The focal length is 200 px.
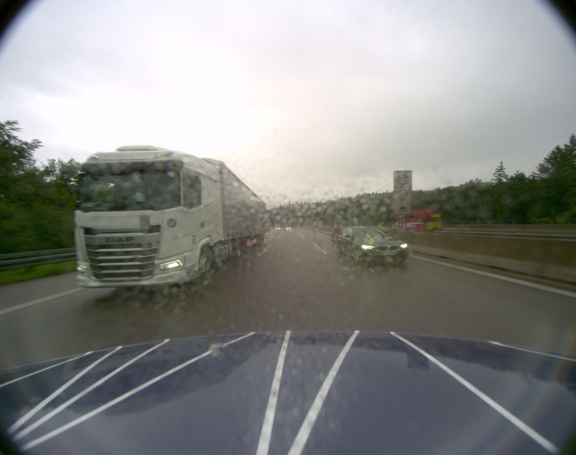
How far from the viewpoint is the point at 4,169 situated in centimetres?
2343

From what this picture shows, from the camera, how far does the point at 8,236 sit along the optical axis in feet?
28.8

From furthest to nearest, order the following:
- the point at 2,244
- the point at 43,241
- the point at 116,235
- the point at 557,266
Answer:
the point at 43,241, the point at 2,244, the point at 557,266, the point at 116,235

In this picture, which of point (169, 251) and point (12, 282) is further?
point (12, 282)

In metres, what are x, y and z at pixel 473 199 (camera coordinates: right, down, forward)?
(46.48, -7.73, 51.08)

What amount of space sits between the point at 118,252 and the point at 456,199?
7646cm

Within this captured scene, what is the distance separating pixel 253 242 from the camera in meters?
13.5

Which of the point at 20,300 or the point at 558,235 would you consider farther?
the point at 558,235

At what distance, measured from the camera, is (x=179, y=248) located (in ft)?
15.4

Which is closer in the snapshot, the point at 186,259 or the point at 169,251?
the point at 169,251

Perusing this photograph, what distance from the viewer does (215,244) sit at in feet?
22.1

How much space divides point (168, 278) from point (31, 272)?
7462 millimetres

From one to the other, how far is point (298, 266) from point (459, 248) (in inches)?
249

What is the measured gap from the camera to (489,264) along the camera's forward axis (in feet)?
21.8

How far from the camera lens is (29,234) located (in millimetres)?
12786

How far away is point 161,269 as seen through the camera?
4.47 meters

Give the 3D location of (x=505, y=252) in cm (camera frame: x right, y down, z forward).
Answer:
(667, 69, 625)

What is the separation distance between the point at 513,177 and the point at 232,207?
85.5 meters

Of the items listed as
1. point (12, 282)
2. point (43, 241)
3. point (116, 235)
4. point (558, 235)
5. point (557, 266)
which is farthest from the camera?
point (558, 235)

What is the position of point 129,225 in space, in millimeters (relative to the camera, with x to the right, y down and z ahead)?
(-3510, -85, 4455)

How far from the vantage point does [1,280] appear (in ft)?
23.5

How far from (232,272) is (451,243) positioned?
8.94 meters

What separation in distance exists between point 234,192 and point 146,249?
5191 millimetres
